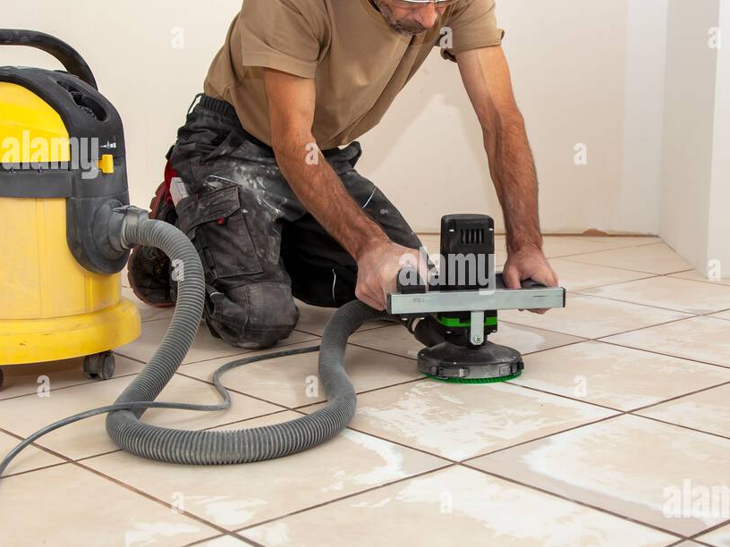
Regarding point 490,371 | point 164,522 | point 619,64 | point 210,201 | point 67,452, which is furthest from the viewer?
point 619,64

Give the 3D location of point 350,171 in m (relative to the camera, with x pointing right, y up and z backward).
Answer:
(-0.03, 0.24, -2.46)

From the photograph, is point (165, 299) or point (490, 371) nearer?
point (490, 371)

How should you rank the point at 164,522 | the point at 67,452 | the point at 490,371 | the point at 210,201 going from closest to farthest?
the point at 164,522, the point at 67,452, the point at 490,371, the point at 210,201

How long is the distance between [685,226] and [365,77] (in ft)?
4.70

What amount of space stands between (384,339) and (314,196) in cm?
46

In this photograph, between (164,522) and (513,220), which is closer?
(164,522)

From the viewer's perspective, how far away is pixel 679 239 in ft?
10.6

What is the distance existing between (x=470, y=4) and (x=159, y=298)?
98 cm

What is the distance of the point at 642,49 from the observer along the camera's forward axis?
3.42 meters

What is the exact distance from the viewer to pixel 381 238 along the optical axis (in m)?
1.84

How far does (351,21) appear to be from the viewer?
2.04 m

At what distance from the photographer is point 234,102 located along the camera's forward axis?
2274 millimetres

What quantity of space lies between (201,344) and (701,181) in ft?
5.02

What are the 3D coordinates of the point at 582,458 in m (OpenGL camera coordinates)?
(0.31, -0.26, -1.47)

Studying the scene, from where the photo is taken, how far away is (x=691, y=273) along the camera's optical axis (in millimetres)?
2964

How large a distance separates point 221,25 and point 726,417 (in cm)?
236

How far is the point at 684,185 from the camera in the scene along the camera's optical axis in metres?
3.15

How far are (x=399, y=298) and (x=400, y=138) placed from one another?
186cm

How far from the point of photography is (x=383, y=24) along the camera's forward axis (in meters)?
2.04

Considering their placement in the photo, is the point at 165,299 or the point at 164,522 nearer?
the point at 164,522

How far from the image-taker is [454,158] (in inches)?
139

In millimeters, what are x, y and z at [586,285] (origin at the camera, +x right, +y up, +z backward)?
(593, -32, -2801)
